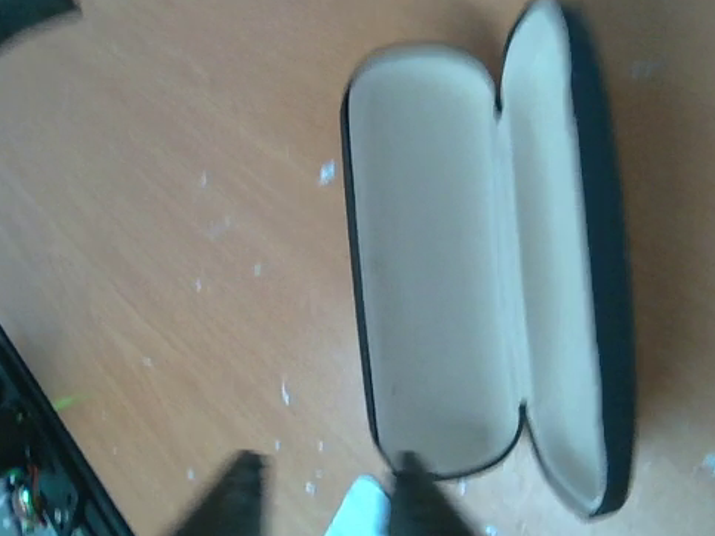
camera distance pixel column 228, row 57 minus pixel column 583, row 410 = 0.14 meters.
pixel column 246, row 64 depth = 0.31 meters.
camera depth of the sunglasses at column 438, row 262 = 0.22 meters.
shallower of pixel column 332, row 107 and pixel column 711, row 105 = Pixel column 711, row 105.
pixel column 591, row 314 z distance from camera = 0.17 meters.
